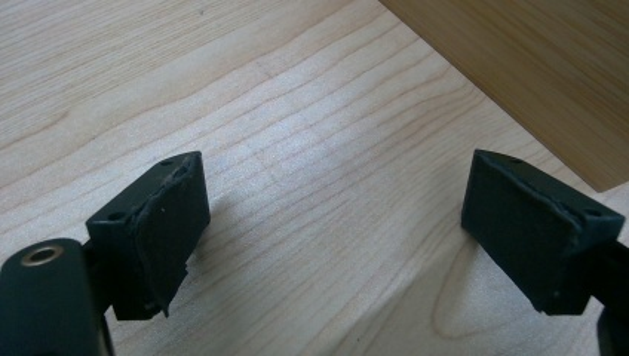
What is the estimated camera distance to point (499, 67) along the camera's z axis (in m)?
0.109

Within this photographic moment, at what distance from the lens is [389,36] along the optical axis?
13.2cm

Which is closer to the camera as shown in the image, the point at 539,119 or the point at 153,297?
the point at 153,297

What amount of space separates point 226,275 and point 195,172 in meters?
0.031

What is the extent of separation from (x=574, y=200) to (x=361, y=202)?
2.11 inches

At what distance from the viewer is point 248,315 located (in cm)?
8.8

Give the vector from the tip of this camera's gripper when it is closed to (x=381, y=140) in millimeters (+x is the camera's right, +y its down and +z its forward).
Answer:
(13, -15, 0)

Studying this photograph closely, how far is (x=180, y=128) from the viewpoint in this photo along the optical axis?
0.370ft

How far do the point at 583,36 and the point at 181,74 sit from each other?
0.128m

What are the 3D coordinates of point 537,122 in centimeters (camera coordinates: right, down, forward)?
(7.5, -1.9, 10.8)

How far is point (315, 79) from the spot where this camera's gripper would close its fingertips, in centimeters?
4.2

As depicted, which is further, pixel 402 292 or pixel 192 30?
pixel 192 30

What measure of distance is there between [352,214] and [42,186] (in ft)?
0.329

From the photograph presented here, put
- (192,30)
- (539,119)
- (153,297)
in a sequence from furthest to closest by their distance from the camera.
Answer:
(192,30), (539,119), (153,297)

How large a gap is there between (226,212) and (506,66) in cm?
10.4

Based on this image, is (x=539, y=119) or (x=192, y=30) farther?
(x=192, y=30)

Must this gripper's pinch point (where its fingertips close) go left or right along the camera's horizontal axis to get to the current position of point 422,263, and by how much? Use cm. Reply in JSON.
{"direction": "right", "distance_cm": 2.2}

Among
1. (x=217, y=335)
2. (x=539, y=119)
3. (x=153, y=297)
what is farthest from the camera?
(x=539, y=119)

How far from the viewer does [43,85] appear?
12.0 centimetres

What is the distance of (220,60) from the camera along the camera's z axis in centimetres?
12.6

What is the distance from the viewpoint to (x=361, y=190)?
104 millimetres

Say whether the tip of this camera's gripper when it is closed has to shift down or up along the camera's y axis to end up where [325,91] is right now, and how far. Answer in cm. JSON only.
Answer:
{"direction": "up", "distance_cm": 3.4}

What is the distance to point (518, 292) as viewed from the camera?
9.1cm

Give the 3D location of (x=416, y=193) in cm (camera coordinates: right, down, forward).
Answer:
(3.3, 0.5, 10.4)

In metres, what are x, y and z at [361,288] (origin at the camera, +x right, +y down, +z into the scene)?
(0.013, 0.031, 0.092)

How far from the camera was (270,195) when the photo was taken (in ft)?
0.338

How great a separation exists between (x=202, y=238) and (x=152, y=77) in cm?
6.8
